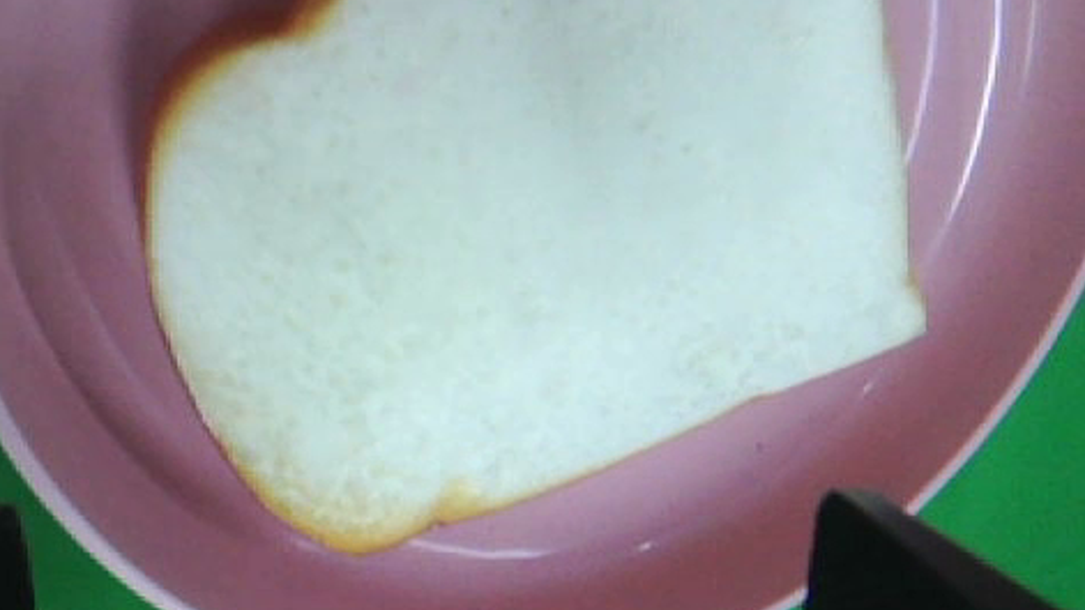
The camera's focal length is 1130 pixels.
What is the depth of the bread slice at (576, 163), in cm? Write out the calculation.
Real size ~ 12.6 cm
Edges: (162, 315), (883, 52)
Apparent size = sqrt((883 - 162)**2 + (315 - 52)**2) = 767 px
Depth = focal length * real size / apparent size = 1130 * 12.6 / 767 = 18.6 cm
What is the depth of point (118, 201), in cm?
17.9
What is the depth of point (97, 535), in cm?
17.9
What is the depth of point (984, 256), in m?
0.229
